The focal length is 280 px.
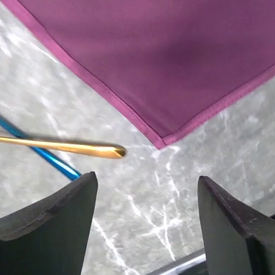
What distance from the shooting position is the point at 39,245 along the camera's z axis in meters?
0.081

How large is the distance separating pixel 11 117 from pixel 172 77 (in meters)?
0.129

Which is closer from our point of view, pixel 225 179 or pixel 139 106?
pixel 139 106

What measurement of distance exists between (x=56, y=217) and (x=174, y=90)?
0.137m

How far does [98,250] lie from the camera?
0.301 meters

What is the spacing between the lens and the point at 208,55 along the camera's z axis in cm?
18.9

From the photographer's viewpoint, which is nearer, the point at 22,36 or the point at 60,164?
the point at 22,36

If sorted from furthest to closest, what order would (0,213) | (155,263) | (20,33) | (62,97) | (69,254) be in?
(155,263)
(0,213)
(62,97)
(20,33)
(69,254)

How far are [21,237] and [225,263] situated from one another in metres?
0.062

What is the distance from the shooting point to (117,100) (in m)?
0.212

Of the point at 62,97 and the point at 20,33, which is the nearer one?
the point at 20,33

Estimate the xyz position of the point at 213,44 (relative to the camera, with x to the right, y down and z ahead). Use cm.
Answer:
(5.1, -6.2, 18.6)

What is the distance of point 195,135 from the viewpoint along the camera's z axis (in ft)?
0.728

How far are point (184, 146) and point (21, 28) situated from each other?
14.3 cm

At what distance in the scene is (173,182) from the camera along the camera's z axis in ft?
0.812

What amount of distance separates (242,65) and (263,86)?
0.077 feet

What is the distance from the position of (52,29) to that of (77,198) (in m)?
0.124

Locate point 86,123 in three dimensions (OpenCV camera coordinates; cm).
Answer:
(-4.0, -1.1, 22.4)

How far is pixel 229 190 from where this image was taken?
0.809 feet

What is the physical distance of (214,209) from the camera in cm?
10.7

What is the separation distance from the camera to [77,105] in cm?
21.7

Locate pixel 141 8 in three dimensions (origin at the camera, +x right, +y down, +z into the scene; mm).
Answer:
(2, -81, 179)

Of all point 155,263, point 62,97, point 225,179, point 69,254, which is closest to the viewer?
point 69,254
